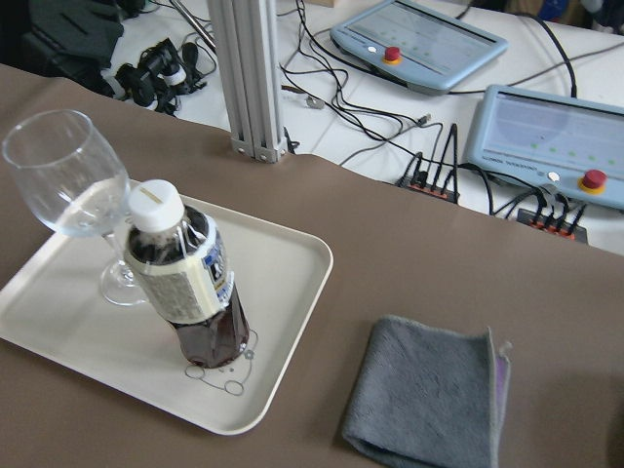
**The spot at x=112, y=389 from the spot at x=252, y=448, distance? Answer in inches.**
approx. 5.6 inches

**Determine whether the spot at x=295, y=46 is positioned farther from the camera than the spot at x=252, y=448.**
yes

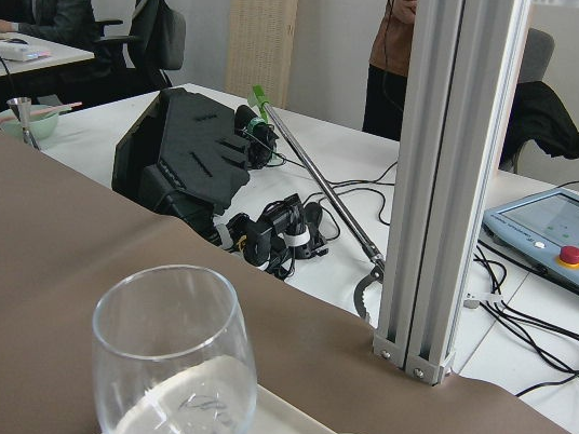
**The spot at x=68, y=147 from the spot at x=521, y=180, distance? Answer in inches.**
approx. 39.5 inches

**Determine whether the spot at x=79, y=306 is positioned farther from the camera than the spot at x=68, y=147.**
no

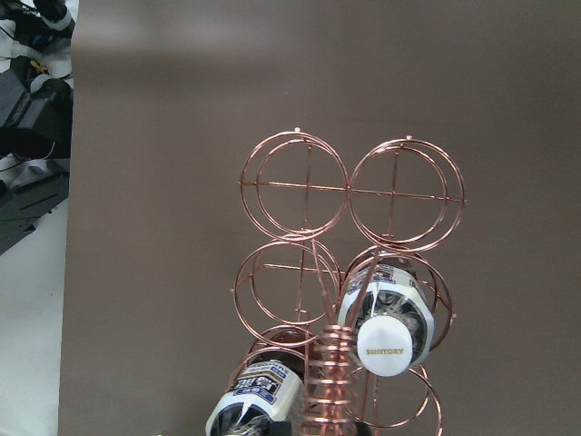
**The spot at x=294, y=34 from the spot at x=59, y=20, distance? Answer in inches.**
approx. 13.8 inches

